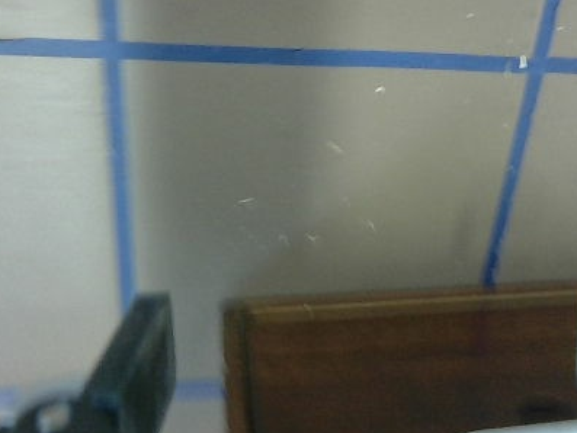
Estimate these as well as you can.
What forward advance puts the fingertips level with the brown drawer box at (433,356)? ~22.1 centimetres
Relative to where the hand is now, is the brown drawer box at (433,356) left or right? right
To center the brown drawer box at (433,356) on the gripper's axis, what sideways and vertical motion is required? 4.7 centimetres right / 14.0 centimetres down
